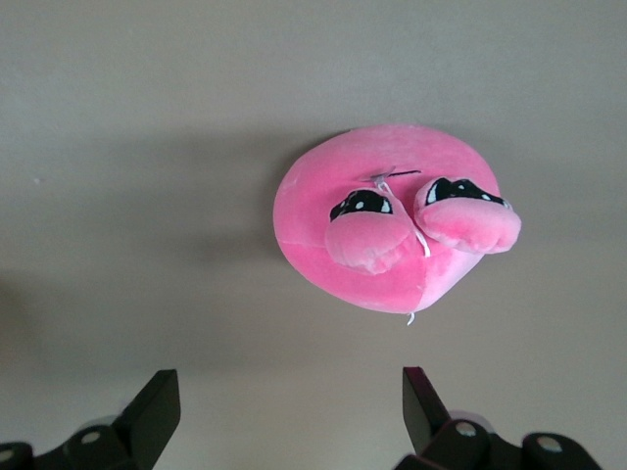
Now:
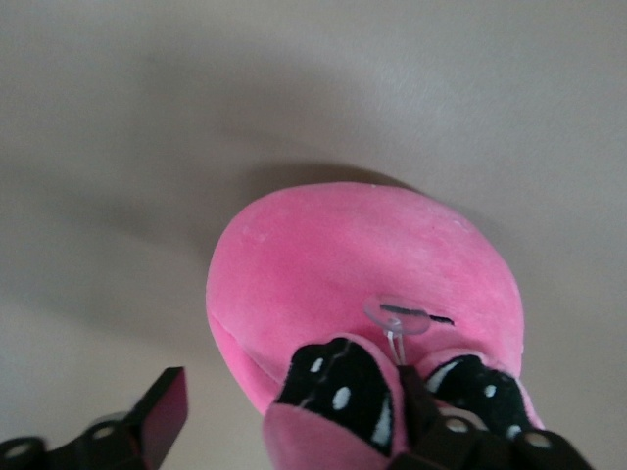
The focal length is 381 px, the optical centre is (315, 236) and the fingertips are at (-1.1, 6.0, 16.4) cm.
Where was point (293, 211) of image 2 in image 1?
[307, 160]
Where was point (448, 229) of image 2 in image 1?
[405, 131]
